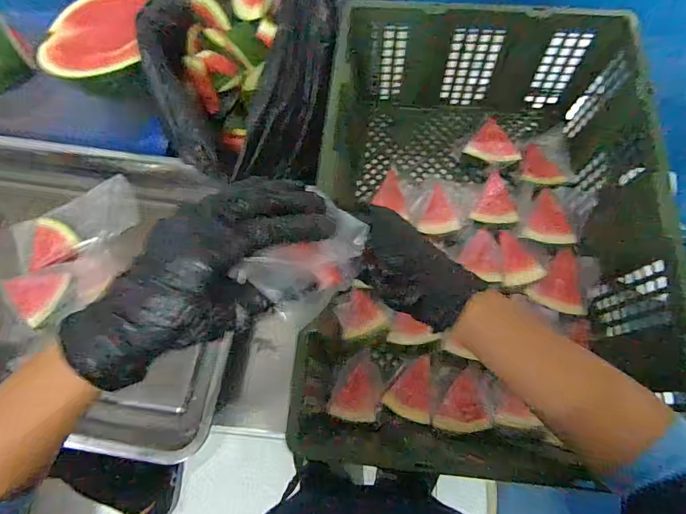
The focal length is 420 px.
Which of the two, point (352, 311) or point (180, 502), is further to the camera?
point (180, 502)

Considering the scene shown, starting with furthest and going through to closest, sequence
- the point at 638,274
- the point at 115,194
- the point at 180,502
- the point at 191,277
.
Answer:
the point at 180,502 > the point at 115,194 > the point at 638,274 > the point at 191,277

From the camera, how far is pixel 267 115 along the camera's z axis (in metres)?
0.509

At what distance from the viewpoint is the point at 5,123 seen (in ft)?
2.480

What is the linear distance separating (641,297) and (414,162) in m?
0.352

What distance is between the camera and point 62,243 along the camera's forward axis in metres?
0.612

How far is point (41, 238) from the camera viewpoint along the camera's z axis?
611 mm

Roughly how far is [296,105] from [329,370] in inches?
13.06

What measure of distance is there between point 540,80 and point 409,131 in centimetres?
20.6

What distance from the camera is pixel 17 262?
61.9 centimetres

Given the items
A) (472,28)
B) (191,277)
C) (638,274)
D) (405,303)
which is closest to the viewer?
(191,277)

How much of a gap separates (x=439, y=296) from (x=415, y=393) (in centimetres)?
23.7

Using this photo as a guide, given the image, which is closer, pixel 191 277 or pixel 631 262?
pixel 191 277

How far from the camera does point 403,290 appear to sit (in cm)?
33.4

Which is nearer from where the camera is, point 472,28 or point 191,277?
point 191,277

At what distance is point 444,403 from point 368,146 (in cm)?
39.6

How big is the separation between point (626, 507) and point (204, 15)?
2.327 ft

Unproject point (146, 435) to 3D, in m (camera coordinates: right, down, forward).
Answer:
(-0.229, 0.207, 0.488)

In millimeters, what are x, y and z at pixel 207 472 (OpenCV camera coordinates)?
(-398, 636, 1235)

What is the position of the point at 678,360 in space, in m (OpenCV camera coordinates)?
(0.327, 0.101, 0.408)

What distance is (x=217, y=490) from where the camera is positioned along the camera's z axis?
1217mm

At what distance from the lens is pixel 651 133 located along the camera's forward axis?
47.0 centimetres

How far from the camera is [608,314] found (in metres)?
0.507
